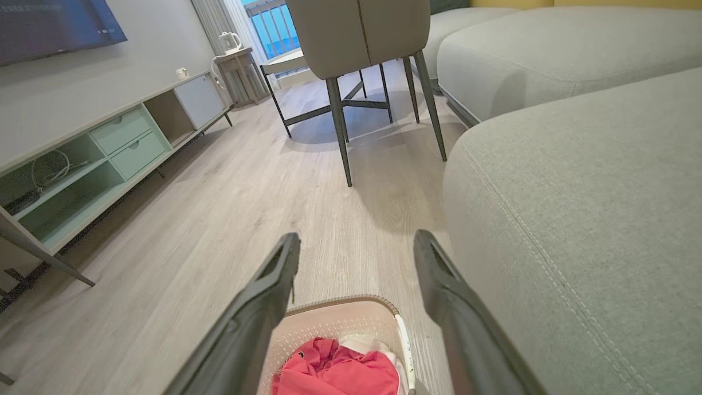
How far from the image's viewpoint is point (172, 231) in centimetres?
129.4

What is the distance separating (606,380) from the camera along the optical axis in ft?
0.675

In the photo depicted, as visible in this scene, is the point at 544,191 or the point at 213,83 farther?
the point at 213,83

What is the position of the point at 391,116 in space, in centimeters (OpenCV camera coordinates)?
(23.0, -46.9, 160.2)

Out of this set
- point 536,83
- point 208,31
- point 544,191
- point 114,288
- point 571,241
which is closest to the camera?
point 571,241

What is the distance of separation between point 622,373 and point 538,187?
0.198m

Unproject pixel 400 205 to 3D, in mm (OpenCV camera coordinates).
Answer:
(167, 26, 951)

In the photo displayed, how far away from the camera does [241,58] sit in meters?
3.071

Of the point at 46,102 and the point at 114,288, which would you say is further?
the point at 46,102

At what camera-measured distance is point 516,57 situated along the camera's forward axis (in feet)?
2.539

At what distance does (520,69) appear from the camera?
736mm

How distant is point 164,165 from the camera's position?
225.7cm

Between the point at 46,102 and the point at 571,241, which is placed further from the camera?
the point at 46,102

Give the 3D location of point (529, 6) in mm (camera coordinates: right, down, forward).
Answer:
(1034, -1109, 1559)

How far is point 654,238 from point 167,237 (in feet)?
4.947

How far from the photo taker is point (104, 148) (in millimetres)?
1434

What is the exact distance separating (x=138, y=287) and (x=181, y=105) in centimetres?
153.8

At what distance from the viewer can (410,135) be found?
1.374 metres

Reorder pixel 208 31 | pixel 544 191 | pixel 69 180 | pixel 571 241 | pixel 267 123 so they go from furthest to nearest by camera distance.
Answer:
1. pixel 208 31
2. pixel 267 123
3. pixel 69 180
4. pixel 544 191
5. pixel 571 241

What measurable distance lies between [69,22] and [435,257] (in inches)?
107.47

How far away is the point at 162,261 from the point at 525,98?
1.359 m

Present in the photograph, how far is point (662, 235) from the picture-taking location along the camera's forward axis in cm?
23.1

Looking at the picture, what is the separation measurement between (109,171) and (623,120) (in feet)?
6.560
